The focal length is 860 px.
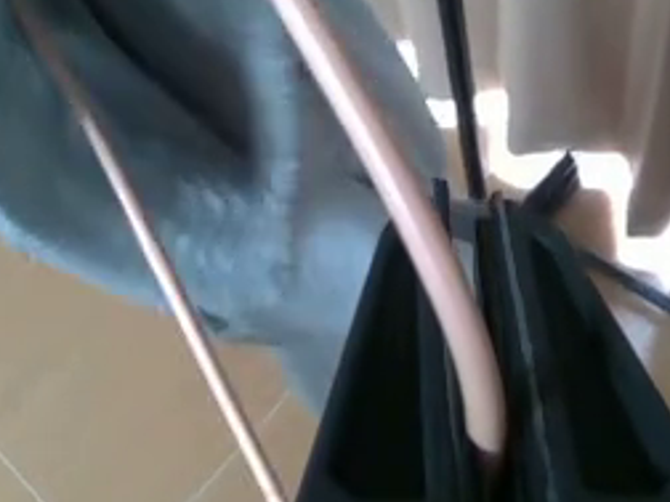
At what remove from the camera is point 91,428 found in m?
1.216

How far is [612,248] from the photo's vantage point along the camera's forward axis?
3.447 ft

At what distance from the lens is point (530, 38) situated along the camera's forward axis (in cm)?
82.0

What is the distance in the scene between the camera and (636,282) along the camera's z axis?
1031 millimetres

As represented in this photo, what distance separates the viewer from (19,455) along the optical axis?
4.026 ft

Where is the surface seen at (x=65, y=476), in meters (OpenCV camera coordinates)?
(-0.365, 0.309, 1.191)

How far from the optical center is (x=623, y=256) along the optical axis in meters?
1.048

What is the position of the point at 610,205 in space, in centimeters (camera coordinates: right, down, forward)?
(34.5, -5.7, 104.8)

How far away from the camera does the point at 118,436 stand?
3.927ft

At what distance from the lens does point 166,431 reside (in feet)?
3.876

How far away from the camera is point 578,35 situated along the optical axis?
31.57 inches

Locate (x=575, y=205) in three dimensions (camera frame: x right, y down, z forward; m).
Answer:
(0.305, -0.057, 1.065)
